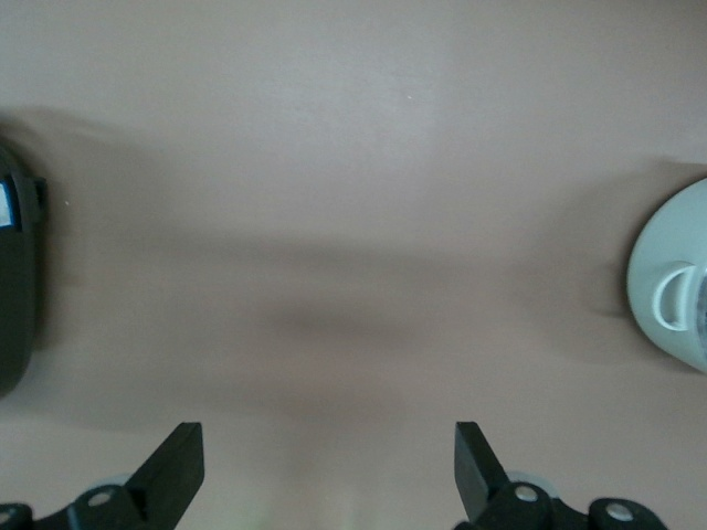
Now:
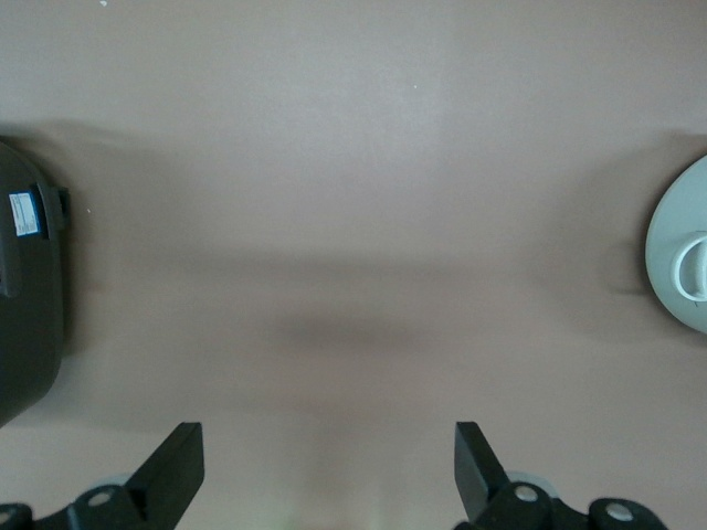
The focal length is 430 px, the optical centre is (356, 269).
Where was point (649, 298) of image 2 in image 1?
[627, 321]
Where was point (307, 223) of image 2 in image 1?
[292, 229]
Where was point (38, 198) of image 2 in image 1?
[12, 189]
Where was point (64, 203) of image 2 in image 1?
[41, 194]
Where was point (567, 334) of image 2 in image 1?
[546, 352]
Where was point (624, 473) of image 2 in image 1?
[594, 490]
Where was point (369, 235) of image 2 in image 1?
[355, 244]
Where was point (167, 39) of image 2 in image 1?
[157, 31]
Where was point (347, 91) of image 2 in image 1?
[340, 97]
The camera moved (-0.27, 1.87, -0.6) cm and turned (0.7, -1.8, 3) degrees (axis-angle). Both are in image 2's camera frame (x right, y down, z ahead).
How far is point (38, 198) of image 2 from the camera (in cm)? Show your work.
In image 1: (12, 189)
Lens distortion: small
Without the rotation = (12, 189) rotated by (-0.7, 1.8, -3) degrees = (31, 214)
Shift in y = 214 − 198 = 16 px
Pixels from centre = 214 − 269 = -55 px
Depth = (focal length × move down − pixels from centre × move ahead) / shift = (430 × 1.87 − (-55) × (-0.6)) / 16 = (804.1 − 33) / 16 = 771.1 / 16 = 48.2 cm
